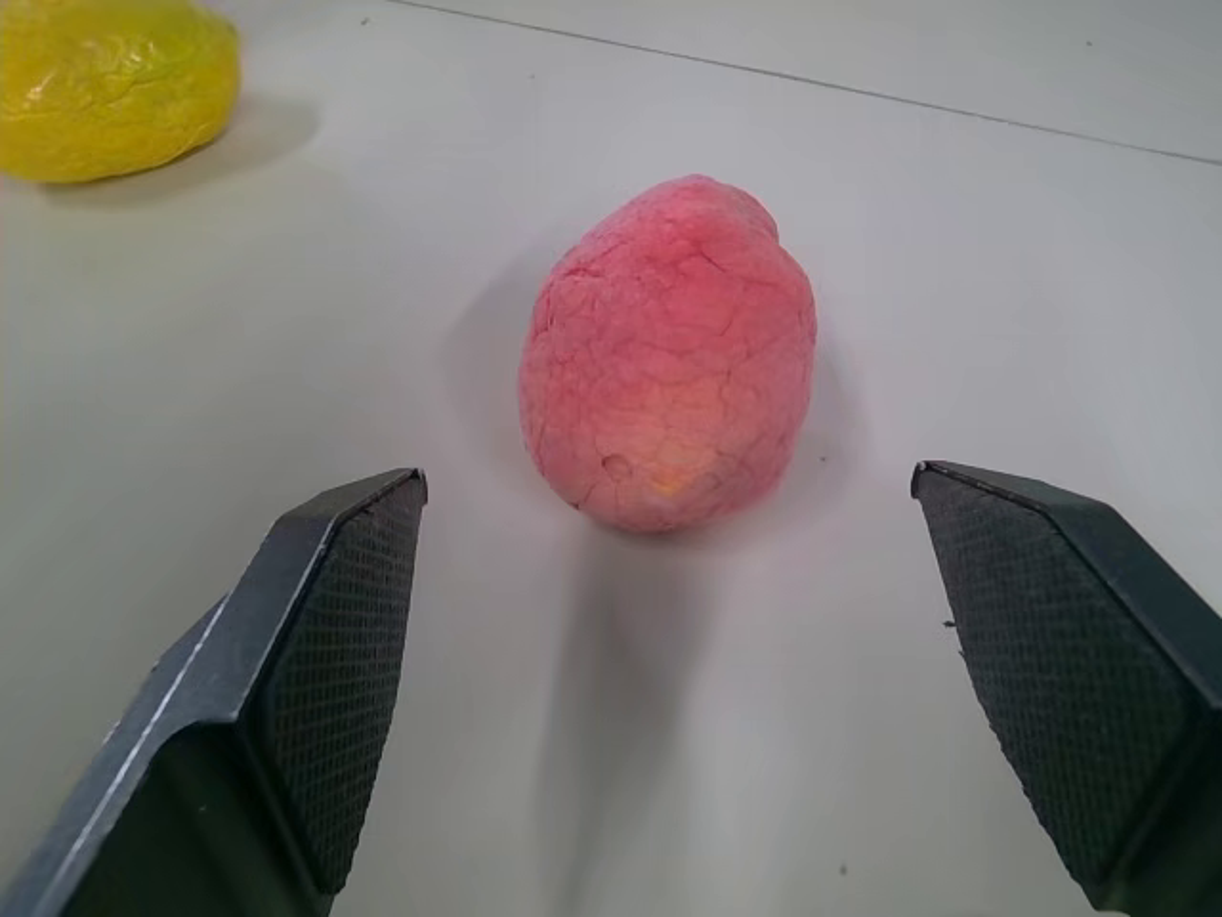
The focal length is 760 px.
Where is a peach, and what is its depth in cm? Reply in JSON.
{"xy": [671, 354], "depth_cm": 12.9}
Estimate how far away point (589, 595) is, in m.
0.142
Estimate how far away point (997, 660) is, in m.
0.082
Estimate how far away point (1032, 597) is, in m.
0.075
